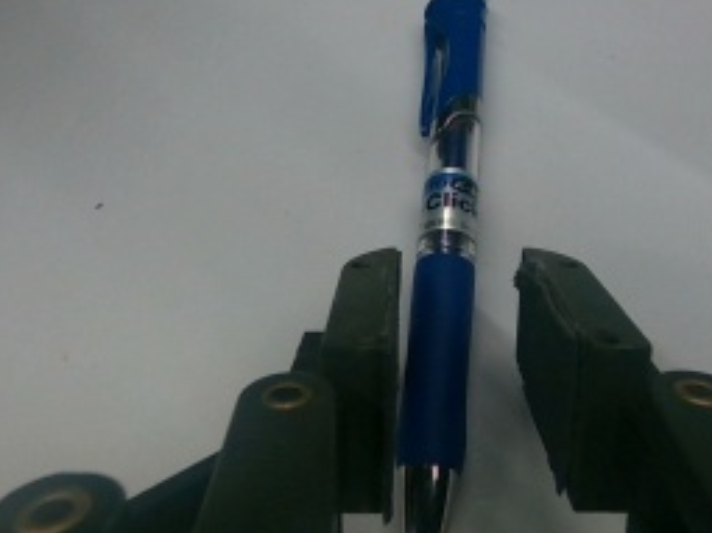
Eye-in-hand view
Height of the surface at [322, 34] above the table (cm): 0.0
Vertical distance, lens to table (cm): 10.5
